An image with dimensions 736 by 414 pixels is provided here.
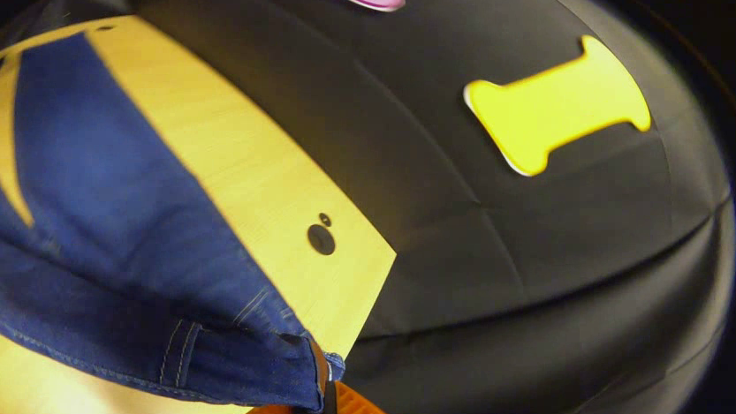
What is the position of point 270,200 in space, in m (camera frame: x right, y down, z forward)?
(-0.148, -0.014, 0.418)

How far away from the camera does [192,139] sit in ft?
1.168

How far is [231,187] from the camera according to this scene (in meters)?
0.373

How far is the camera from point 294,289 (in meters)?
0.369

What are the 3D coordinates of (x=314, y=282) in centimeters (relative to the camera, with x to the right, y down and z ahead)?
(-7.9, 12.9, 40.3)

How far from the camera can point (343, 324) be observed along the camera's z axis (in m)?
0.402

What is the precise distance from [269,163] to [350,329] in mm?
339

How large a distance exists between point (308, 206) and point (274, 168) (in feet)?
0.312

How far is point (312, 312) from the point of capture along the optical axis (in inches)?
14.60

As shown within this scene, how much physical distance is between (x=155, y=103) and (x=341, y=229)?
0.412 meters

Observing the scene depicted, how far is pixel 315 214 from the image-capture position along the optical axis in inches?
18.89

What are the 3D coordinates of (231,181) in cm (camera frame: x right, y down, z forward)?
(-19.5, -4.9, 37.7)

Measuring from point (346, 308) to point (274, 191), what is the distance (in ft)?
0.803

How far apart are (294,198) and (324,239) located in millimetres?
94

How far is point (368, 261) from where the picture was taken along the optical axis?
0.525 meters

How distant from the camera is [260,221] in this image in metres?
0.383

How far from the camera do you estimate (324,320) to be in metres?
0.379
